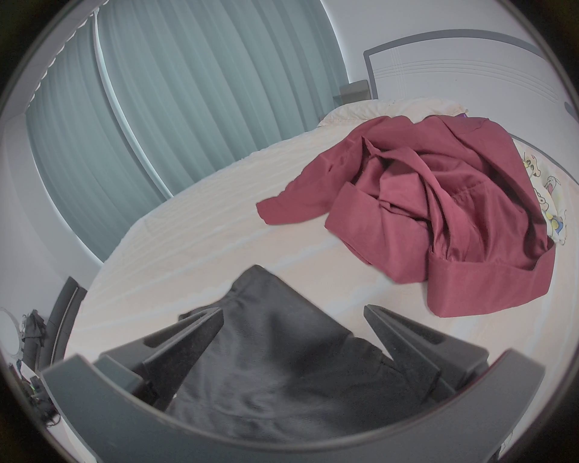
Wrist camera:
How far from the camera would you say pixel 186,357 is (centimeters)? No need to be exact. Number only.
5
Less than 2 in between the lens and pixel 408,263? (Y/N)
N
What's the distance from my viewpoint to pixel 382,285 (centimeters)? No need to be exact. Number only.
13
